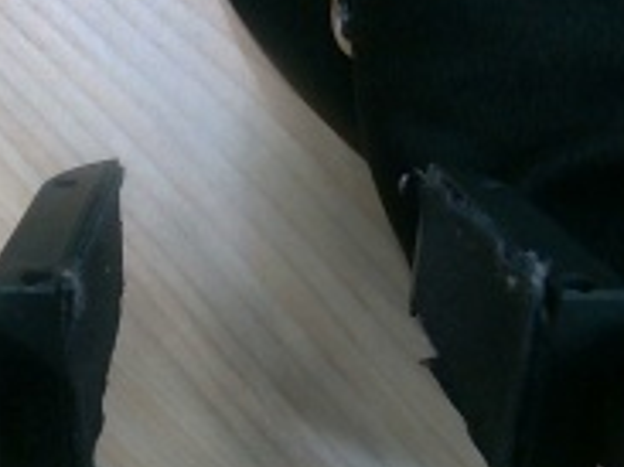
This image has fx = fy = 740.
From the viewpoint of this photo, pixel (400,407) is 6 in away.
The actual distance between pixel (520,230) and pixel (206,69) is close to 4 in.
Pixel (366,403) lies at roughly 6 in from the camera.
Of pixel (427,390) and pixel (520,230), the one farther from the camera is pixel (427,390).
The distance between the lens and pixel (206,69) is 7 in.
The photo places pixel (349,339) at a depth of 6 in.
